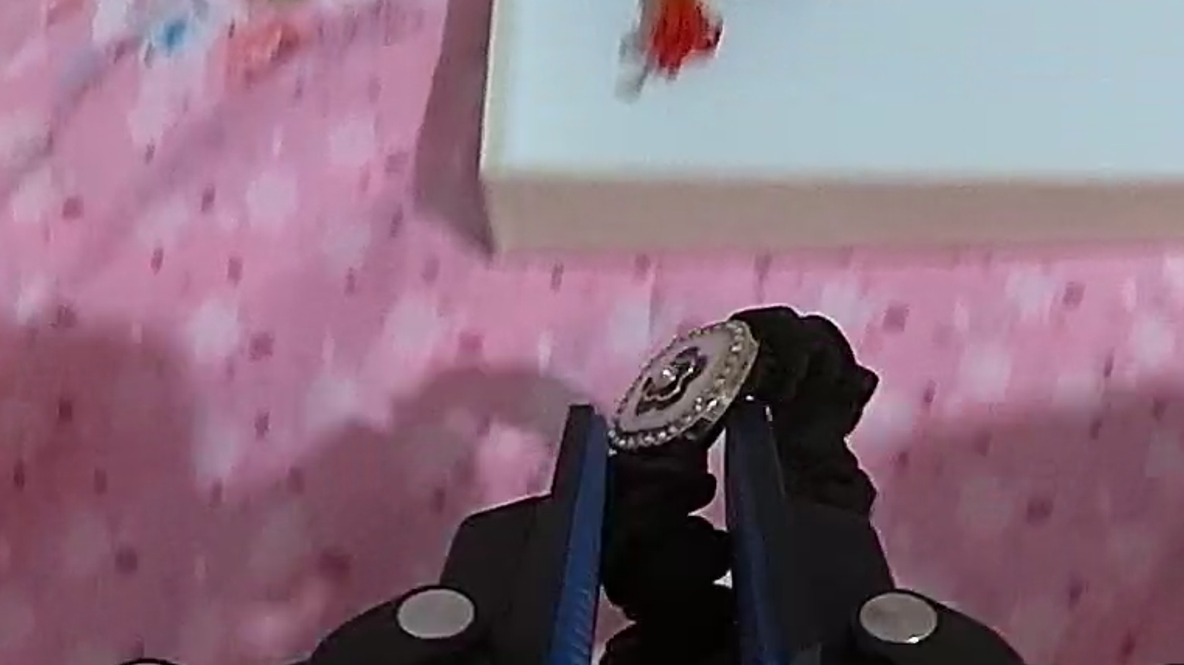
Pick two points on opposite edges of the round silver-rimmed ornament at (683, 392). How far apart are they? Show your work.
Physical span ≈ 2.2 cm
Opposite edges: (634, 451), (742, 322)
Apparent span = √((742 − 634)² + (451 − 322)²) = 168 px
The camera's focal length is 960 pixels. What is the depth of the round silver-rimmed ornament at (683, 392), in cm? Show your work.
Distance from the camera = focal length × physical span / apparent span = 960 × 2.2 / 168 = 12.6 cm
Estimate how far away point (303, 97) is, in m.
0.257
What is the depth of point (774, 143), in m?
0.264
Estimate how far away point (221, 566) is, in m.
0.177
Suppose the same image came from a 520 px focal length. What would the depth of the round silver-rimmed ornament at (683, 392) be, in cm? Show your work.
Distance from the camera = focal length × physical span / apparent span = 520 × 2.2 / 168 = 6.8 cm
